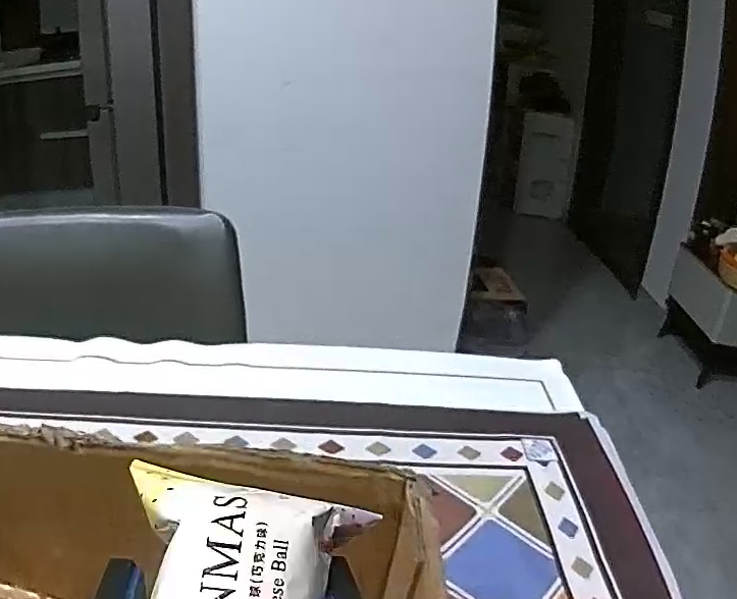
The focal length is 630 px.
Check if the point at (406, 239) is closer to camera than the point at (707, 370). Yes.
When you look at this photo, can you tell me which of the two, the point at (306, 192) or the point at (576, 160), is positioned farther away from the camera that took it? The point at (576, 160).
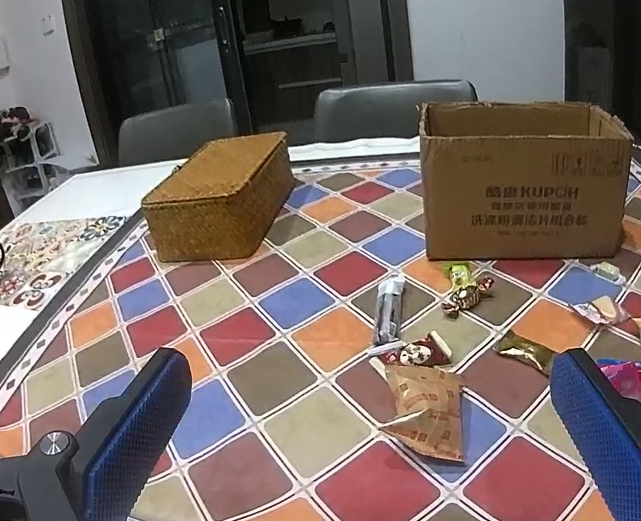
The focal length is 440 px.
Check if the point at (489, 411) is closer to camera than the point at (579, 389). No.
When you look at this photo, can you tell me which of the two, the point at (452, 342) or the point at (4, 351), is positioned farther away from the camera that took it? The point at (4, 351).
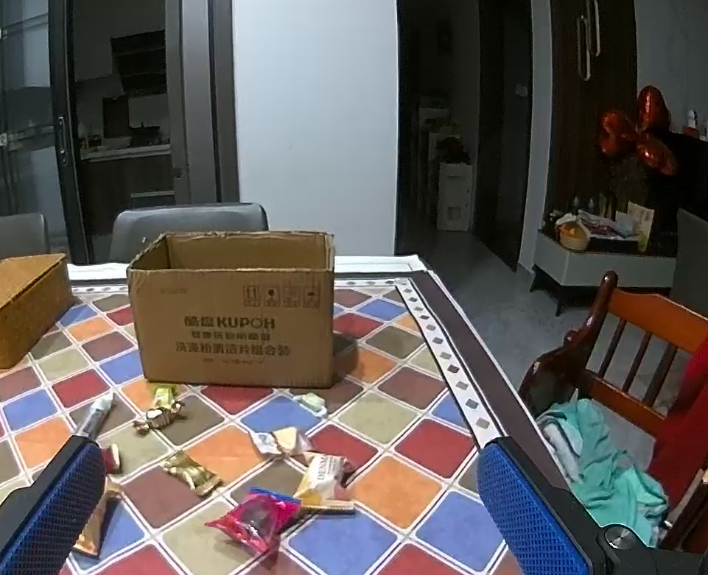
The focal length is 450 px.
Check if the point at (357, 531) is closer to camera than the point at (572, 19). Yes.
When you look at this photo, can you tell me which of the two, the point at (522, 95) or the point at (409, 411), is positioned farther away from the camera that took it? The point at (522, 95).
